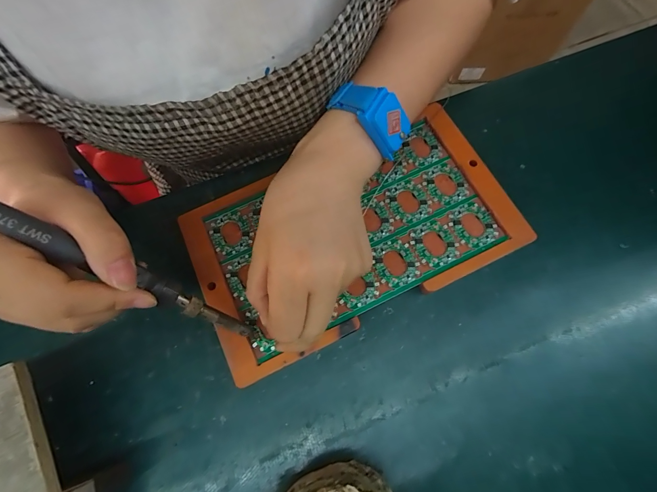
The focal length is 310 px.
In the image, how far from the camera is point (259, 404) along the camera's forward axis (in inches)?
8.70

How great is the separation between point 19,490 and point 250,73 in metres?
0.263

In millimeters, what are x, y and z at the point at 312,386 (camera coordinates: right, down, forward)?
(-11, 101, 224)

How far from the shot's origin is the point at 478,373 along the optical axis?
221 mm

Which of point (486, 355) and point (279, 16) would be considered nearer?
point (279, 16)

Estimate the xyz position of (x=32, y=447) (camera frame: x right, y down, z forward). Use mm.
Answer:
(-167, 114, 178)

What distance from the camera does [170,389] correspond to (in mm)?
226

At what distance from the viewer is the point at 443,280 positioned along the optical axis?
228mm

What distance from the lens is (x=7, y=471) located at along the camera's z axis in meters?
0.174

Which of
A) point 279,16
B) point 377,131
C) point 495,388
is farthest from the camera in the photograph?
point 495,388

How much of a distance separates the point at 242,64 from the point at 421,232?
0.541 feet

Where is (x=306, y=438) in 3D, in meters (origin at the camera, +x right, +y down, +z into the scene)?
(-0.015, 0.131, 0.213)

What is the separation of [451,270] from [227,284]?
0.167m

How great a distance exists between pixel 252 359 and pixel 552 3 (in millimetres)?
1267

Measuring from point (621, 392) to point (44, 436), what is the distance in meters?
0.370

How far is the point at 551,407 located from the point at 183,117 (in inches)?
11.79

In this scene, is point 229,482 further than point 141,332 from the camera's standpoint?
No

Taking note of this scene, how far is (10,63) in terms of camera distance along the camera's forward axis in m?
0.163

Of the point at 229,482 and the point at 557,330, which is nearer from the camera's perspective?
the point at 229,482

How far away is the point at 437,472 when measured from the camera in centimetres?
20.7

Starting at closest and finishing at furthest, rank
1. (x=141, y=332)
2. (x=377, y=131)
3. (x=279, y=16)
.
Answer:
(x=279, y=16), (x=377, y=131), (x=141, y=332)

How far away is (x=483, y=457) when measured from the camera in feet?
0.680

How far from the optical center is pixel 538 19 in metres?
0.962
